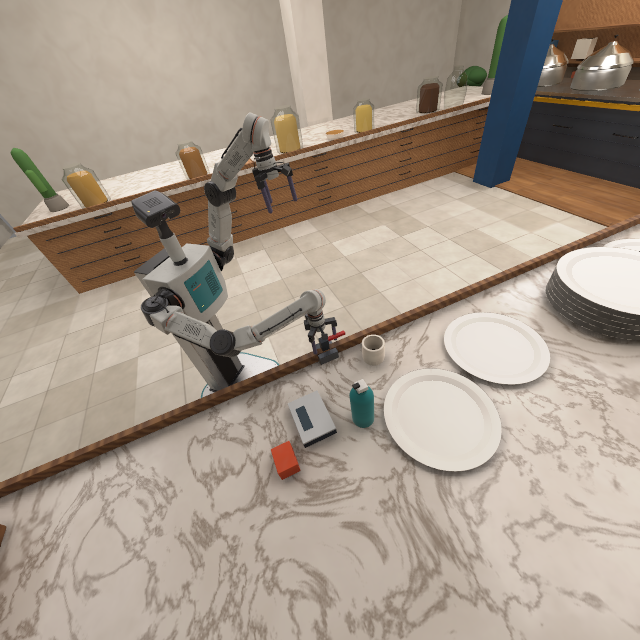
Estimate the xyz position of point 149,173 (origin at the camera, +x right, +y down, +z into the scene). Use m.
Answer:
(-2.376, -2.042, 4.114)

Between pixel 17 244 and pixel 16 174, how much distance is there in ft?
3.939

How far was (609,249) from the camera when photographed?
4.563ft

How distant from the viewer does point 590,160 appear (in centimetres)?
404.8

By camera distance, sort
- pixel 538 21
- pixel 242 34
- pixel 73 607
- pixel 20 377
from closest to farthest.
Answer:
pixel 73 607
pixel 20 377
pixel 538 21
pixel 242 34

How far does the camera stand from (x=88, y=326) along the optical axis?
128.95 inches

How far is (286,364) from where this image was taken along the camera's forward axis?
4.255ft

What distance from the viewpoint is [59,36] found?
4434 millimetres

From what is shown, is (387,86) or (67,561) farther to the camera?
(387,86)

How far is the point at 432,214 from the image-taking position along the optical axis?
13.133ft

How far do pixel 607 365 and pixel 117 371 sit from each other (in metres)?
3.384

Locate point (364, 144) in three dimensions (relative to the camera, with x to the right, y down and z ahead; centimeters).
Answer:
(61.3, -241.7, 406.5)

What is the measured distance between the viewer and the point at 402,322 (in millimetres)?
1417

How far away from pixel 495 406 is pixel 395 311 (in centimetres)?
175.7

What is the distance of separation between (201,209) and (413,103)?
157.86 inches

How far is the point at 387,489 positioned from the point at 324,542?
243 millimetres

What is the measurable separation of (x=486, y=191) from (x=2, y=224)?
851.4 centimetres

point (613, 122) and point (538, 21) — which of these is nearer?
point (538, 21)

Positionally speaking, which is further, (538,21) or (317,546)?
(538,21)

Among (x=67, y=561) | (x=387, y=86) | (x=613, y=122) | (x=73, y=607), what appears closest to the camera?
(x=73, y=607)

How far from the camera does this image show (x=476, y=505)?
88.0 cm

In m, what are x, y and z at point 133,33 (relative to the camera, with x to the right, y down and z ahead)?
(-2.969, -4.560, 4.699)

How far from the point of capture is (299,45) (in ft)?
13.669
